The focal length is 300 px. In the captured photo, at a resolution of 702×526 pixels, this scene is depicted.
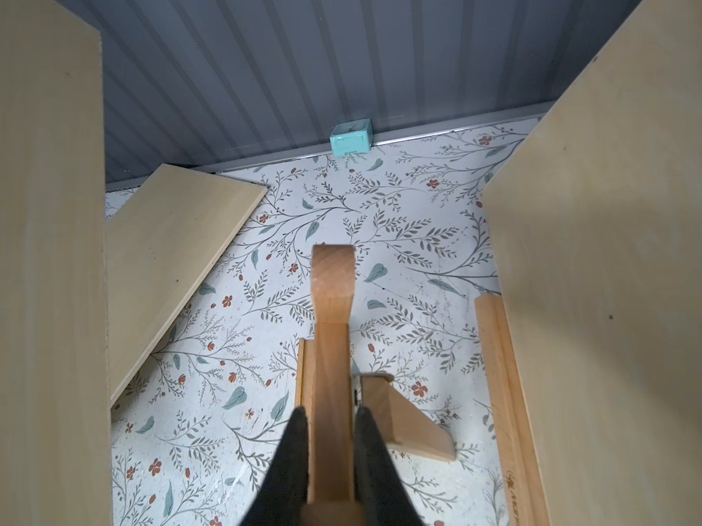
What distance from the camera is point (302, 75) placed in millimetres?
408

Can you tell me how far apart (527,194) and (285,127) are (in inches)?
14.93

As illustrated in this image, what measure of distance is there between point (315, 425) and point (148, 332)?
0.379 metres

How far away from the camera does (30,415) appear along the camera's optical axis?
0.195 metres

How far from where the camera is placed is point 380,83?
1.361 feet

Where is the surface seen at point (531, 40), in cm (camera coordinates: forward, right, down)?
(36.6, 21.8, -25.1)

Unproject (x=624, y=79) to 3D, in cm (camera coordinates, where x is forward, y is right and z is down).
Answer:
(18.3, 16.2, -10.2)

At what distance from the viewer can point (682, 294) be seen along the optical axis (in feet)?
0.490

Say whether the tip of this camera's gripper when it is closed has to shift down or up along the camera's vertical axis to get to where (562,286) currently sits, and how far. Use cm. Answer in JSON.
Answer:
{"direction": "up", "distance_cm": 3.4}

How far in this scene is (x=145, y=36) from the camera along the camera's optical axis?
369 millimetres

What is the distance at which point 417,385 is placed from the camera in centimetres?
31.2

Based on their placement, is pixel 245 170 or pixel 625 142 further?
pixel 245 170

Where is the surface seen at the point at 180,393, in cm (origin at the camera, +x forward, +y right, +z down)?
(37.5, -22.4, 15.9)

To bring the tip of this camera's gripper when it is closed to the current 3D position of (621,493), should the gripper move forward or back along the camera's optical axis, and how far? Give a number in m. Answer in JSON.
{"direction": "forward", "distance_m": 0.072}

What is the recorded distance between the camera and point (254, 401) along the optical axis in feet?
1.145

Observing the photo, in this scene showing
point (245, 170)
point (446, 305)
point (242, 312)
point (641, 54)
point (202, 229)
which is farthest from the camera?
point (245, 170)

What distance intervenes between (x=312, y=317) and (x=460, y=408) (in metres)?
0.187

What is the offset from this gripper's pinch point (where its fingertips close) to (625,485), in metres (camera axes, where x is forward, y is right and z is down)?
(0.071, 0.149, 0.060)

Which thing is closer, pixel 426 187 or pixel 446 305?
pixel 446 305

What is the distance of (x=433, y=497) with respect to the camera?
0.275 meters

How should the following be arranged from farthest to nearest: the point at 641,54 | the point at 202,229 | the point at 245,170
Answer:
the point at 245,170 > the point at 202,229 > the point at 641,54

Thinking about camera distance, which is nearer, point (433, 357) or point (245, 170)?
point (433, 357)

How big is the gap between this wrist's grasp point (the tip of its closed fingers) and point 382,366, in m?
0.241

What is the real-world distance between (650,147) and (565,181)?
0.051m

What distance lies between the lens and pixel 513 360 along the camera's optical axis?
9.99 inches

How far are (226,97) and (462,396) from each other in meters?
0.490

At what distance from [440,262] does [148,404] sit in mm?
416
